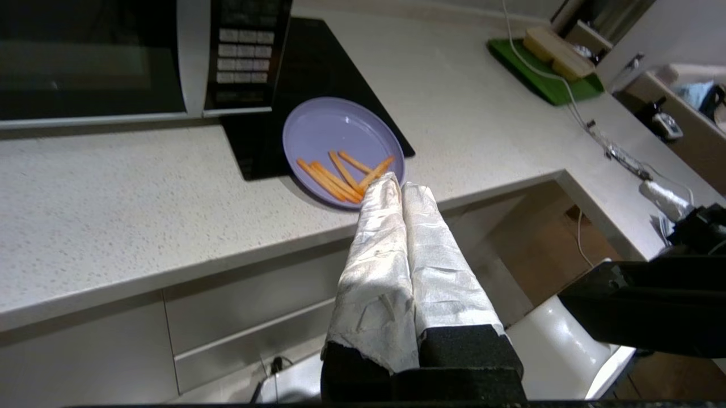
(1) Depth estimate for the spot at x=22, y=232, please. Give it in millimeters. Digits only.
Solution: 369
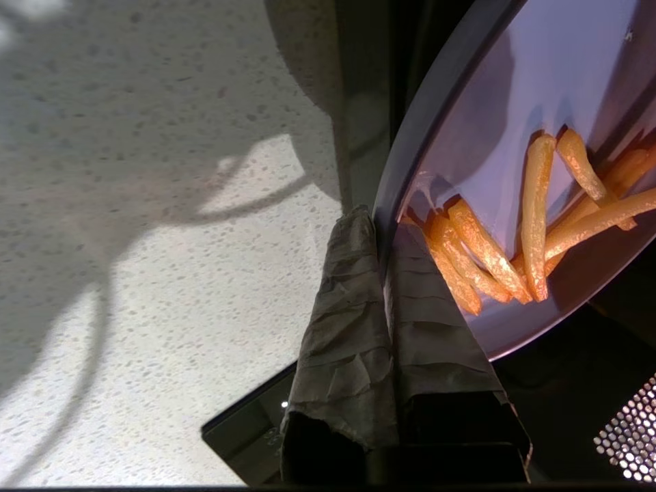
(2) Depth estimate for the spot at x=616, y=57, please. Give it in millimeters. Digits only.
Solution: 149
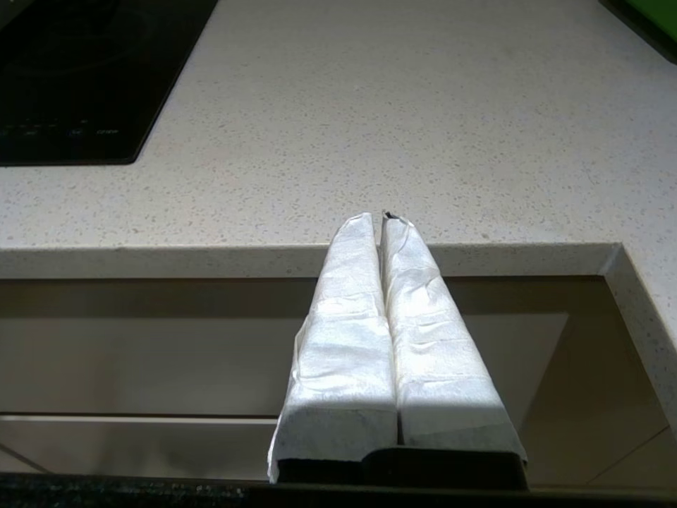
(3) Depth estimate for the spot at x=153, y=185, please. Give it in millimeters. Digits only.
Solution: 311
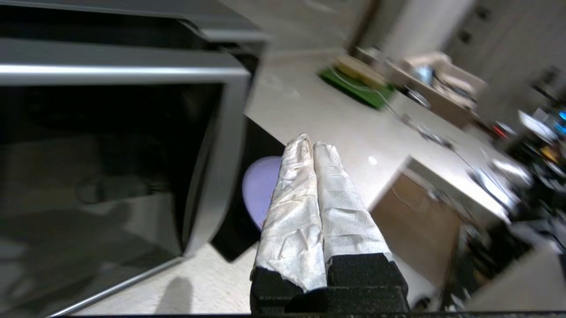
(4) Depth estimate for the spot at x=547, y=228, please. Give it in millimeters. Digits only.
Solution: 569
